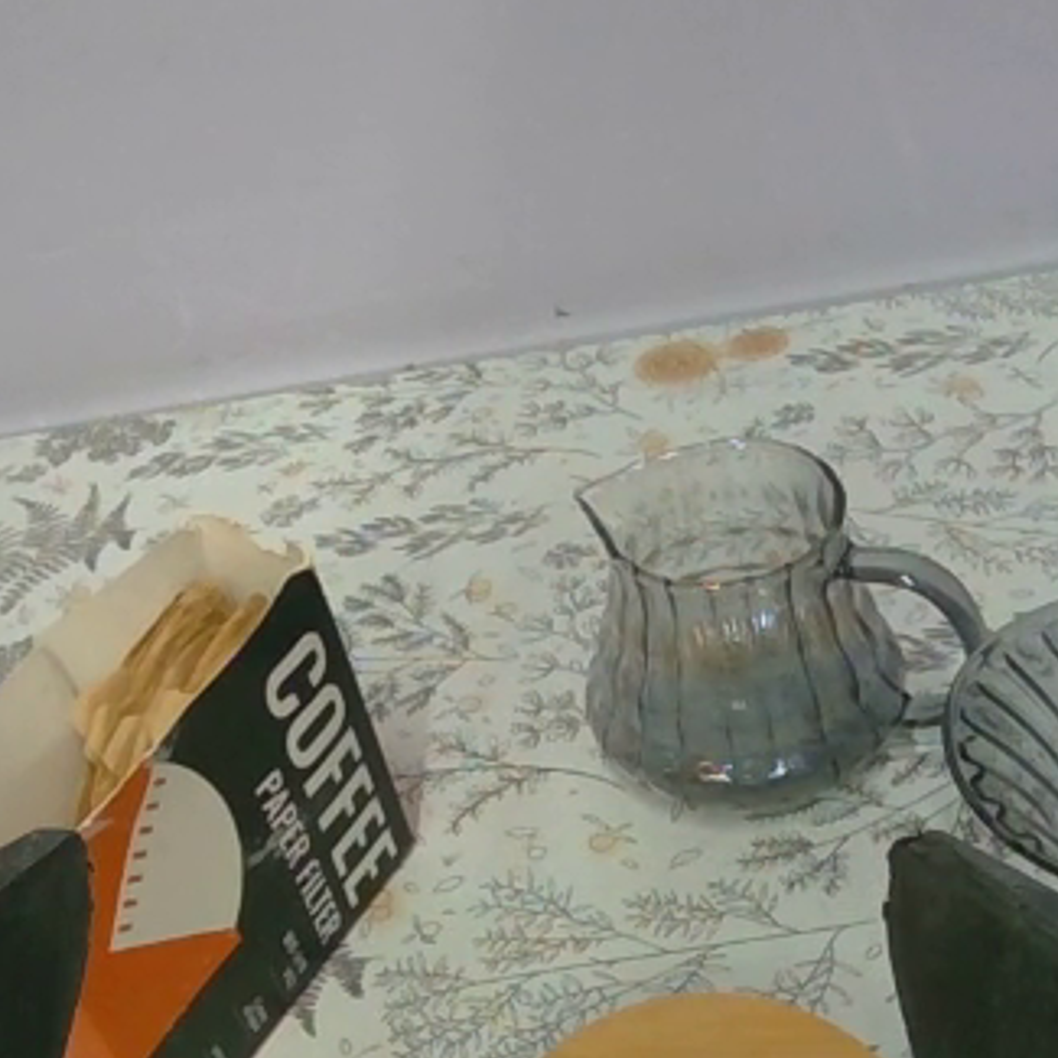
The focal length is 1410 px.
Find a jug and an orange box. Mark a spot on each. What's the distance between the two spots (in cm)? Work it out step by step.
Jug: pixel (750, 698), depth ≈ 44.5 cm
Orange box: pixel (252, 835), depth ≈ 41.4 cm
Difference across the image ≈ 15.7 cm
Depth difference = 44.5 − 41.4 = 3.1 cm
Distance = √(difference across the image² + depth difference²) = √(15.7² + 3.1²) = 16.0 cm
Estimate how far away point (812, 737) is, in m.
0.450
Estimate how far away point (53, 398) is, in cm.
78.0
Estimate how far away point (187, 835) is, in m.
0.388
